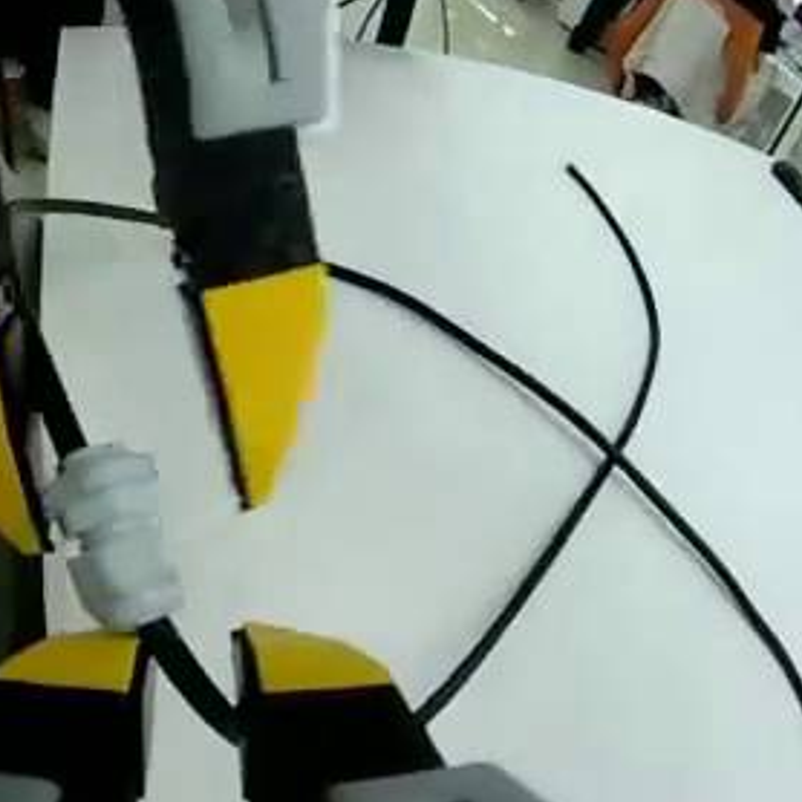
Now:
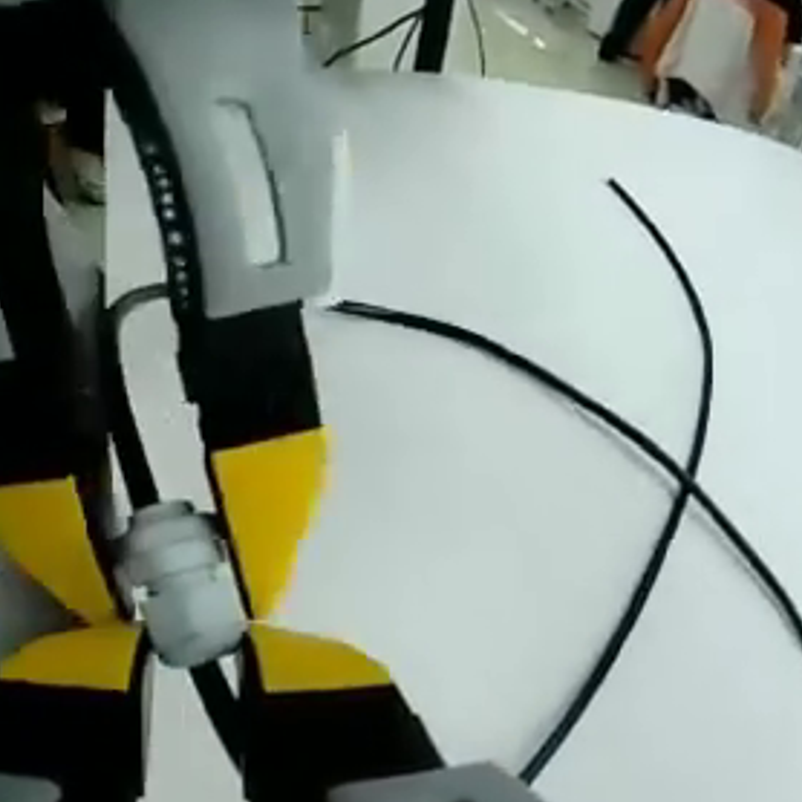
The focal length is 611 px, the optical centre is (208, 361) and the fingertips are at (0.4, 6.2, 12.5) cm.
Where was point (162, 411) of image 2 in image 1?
[88, 358]
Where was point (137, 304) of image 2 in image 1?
[75, 213]
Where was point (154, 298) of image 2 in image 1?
[92, 213]
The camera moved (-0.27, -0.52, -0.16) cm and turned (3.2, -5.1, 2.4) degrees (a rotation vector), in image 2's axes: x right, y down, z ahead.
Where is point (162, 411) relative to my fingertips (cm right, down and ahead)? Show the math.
In image 1: (88, 358)
Lens distortion: too large to triangulate
Depth by eye ≈ 26.4 cm
Right of the camera = (x - centre x) × depth / focal length = (162 - 208) × 26.4 / 611 = -2.0 cm
Down from the camera = (y - centre y) × depth / focal length = (411 - 361) × 26.4 / 611 = 2.2 cm
From the fingertips = (right, down, depth) - fingertips = (-2.0, 2.2, 26.4) - (0.4, 6.2, 12.5) = (-2.4, -4.0, 13.9) cm
Between the fingers? no
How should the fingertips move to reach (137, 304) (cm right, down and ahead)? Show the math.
In image 1: (75, 213)
Lens distortion: too large to triangulate
Depth by eye ≈ 28.6 cm
Right of the camera = (x - centre x) × depth / focal length = (137 - 208) × 28.6 / 611 = -3.3 cm
Down from the camera = (y - centre y) × depth / focal length = (304 - 361) × 28.6 / 611 = -2.7 cm
From the fingertips = (right, down, depth) - fingertips = (-3.3, -2.7, 28.6) - (0.4, 6.2, 12.5) = (-3.7, -8.9, 16.1) cm
Between the fingers? no
